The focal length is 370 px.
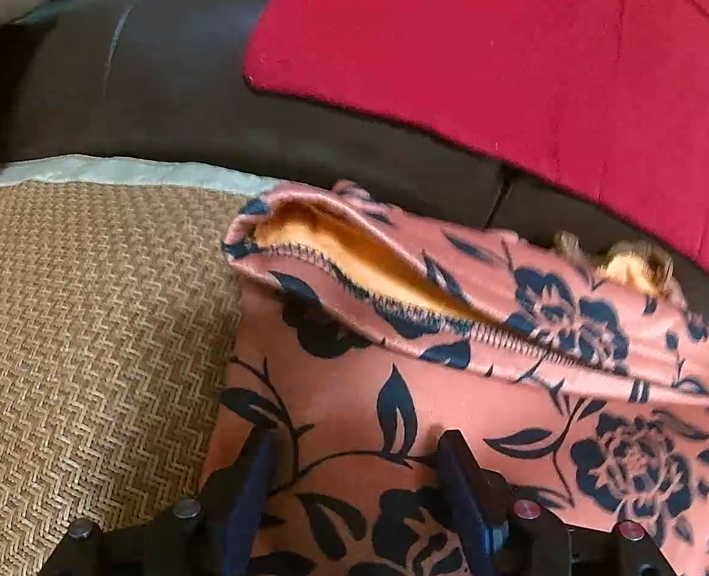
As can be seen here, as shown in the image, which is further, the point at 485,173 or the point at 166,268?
the point at 485,173

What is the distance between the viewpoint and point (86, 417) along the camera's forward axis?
0.118m

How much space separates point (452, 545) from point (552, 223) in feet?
0.986

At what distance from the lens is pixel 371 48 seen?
25.1 centimetres

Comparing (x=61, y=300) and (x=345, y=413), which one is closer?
(x=345, y=413)

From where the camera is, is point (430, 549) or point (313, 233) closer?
point (430, 549)

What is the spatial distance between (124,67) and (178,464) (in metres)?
0.330

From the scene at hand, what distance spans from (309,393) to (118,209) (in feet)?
0.616

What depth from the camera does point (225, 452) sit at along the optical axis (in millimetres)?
111

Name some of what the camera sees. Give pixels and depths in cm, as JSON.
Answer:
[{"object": "red cushion", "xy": [537, 47], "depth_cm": 24.6}, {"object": "woven straw mat", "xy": [51, 350], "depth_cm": 13.2}]

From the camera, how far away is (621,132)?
0.866ft

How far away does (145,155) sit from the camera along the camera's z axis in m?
0.284

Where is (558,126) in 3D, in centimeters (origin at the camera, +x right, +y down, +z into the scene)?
(17.7, -14.8, 26.9)

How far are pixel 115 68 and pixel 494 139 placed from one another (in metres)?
0.340

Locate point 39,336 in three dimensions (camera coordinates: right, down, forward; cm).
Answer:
(-15.7, 1.7, 13.5)

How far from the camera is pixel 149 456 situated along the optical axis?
11.7 cm

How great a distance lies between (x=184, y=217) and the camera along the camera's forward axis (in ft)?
0.688

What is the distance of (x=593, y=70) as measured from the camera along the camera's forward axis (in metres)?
0.248
